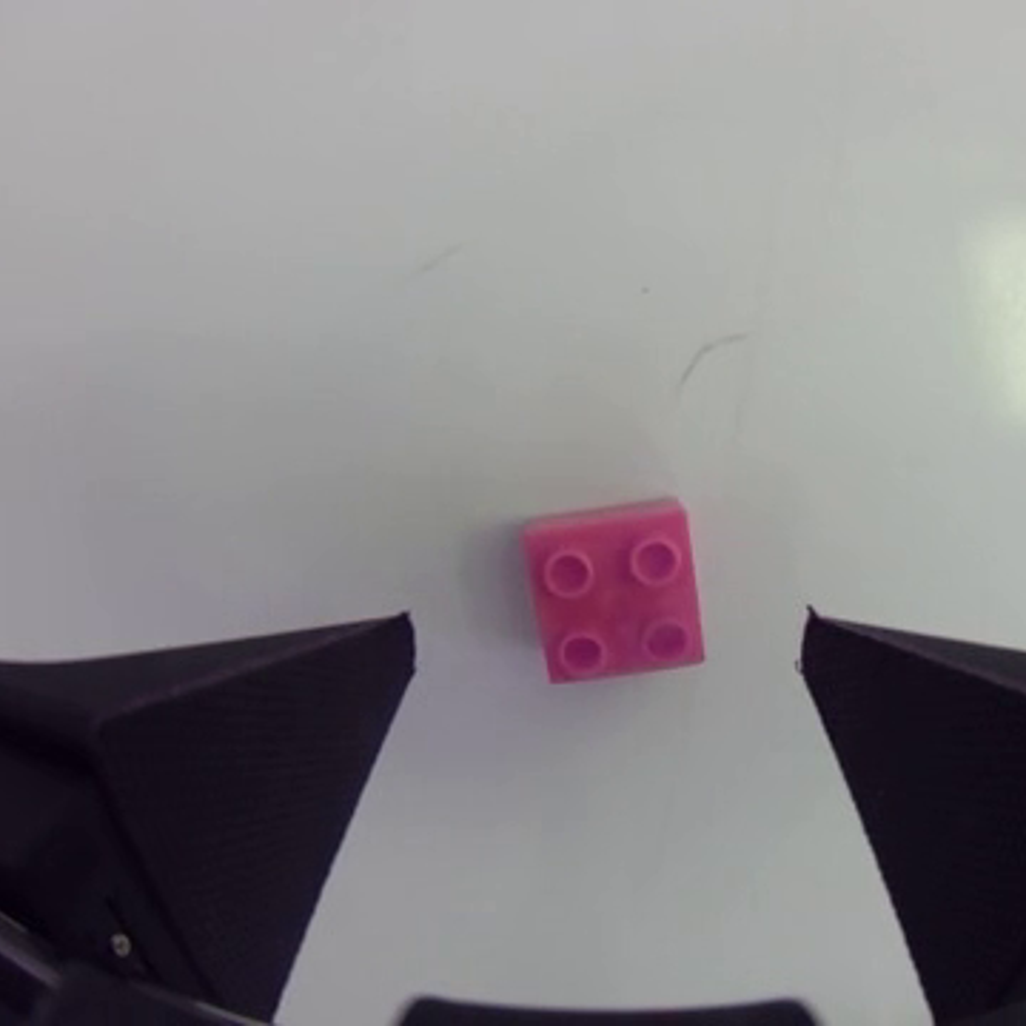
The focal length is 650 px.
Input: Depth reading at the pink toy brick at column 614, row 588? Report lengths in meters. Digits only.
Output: 0.120
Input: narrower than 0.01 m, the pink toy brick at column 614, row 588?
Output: No
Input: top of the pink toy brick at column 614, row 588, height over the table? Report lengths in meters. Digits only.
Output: 0.023
